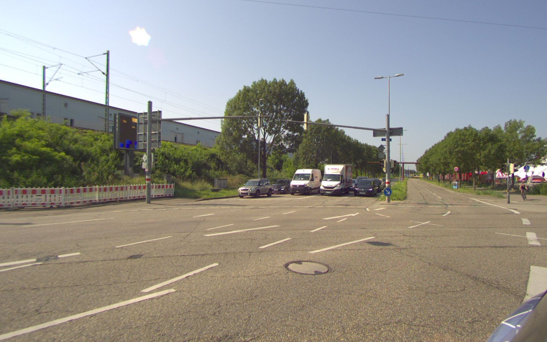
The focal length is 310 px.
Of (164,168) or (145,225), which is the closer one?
(145,225)

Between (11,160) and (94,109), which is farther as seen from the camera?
(94,109)

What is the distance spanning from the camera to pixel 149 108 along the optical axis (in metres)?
19.5

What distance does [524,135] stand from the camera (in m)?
41.5

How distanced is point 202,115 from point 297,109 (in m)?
16.5

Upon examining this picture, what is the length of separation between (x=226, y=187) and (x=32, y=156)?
55.5 feet

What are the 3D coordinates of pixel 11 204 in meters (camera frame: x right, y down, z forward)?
(-13.41, 1.64, 15.36)

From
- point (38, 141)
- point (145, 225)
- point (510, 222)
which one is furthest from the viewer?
point (38, 141)

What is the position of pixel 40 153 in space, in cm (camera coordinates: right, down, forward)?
(-1550, -109, 2002)

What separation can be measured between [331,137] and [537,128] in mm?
29580

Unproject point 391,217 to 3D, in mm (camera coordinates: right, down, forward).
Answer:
(5130, 1921, 13457)

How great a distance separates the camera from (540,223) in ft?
39.9

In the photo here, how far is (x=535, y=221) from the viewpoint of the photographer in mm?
12592

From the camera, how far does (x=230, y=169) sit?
42.5 metres

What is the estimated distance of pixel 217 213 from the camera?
1400 centimetres

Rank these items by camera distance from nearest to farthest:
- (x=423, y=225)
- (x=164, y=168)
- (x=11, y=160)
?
(x=423, y=225) < (x=11, y=160) < (x=164, y=168)

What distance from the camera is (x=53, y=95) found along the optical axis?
168 ft

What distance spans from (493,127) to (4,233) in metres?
48.1

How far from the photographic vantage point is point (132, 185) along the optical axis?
2063 cm

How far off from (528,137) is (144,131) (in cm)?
4762

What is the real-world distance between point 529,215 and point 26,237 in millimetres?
20232

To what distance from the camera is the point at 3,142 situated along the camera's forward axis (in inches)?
750
